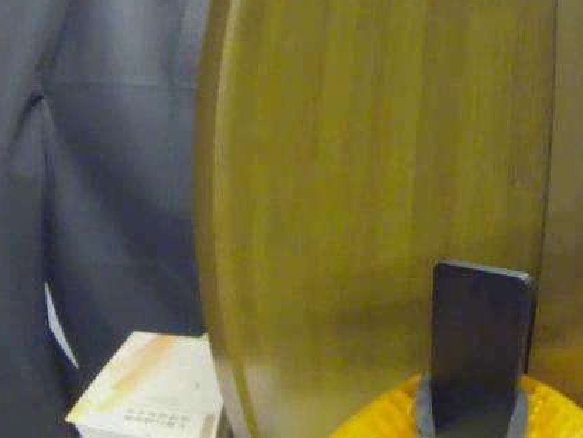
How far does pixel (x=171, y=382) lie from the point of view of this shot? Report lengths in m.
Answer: 0.531 m.
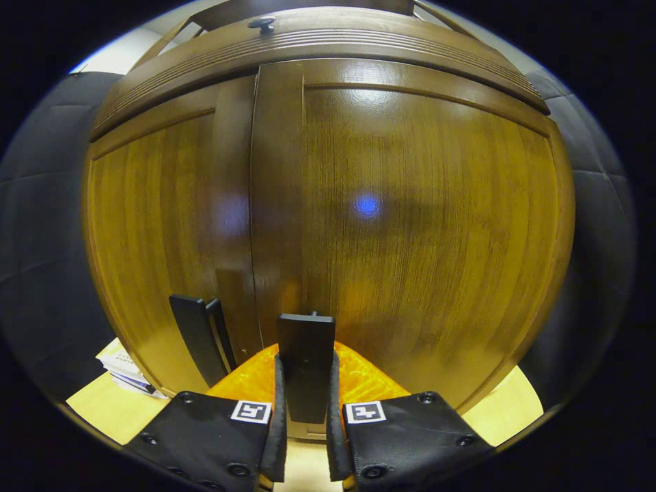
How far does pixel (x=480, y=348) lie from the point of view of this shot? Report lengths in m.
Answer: 0.145 m.
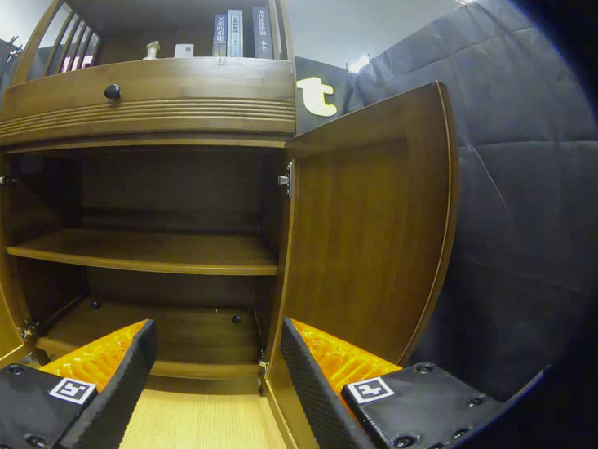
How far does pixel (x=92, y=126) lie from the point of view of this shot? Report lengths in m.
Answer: 0.276 m.
